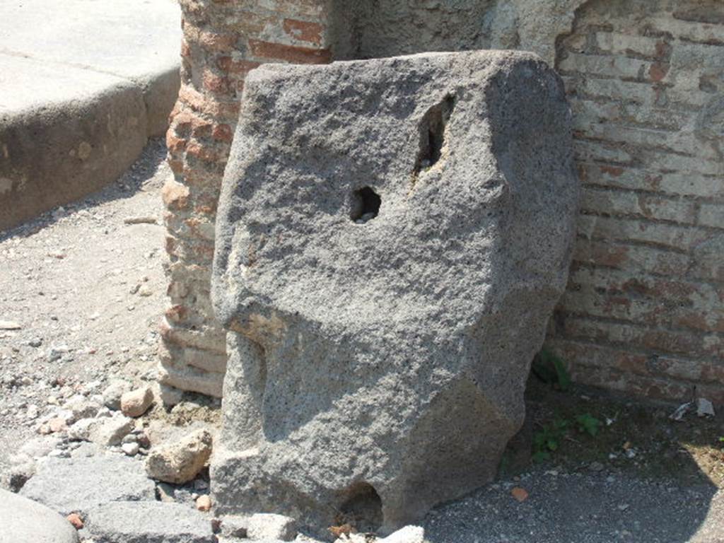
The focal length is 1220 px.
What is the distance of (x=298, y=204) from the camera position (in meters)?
3.37

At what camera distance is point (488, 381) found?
3.28 m

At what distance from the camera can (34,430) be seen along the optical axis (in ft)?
13.4

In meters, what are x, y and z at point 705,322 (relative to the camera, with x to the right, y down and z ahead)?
(1.08, 0.16, 3.86)

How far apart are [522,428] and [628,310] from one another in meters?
0.52

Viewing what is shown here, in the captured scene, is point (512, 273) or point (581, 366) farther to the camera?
point (581, 366)

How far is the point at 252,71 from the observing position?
346 centimetres

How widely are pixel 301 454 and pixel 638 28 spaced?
5.24 ft

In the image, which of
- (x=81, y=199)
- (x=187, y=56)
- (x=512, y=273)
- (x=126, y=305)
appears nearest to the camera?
(x=512, y=273)

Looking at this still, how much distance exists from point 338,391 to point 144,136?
10.7ft

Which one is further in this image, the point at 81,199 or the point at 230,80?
the point at 81,199

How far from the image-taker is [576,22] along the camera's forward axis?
3.67 meters

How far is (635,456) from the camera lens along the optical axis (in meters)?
3.75

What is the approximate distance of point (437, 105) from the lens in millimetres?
3256

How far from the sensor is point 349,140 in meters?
3.33

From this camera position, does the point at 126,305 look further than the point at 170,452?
Yes

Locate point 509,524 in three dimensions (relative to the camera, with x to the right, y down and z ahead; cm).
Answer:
(41, 71, 343)

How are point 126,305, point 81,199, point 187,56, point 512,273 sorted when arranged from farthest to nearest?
point 81,199 → point 126,305 → point 187,56 → point 512,273

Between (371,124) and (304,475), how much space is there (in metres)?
0.98

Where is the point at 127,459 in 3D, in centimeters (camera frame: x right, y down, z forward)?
(-74, 60, 386)

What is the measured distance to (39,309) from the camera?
15.8ft

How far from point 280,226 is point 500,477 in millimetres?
998

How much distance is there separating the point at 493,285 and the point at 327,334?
0.47 metres
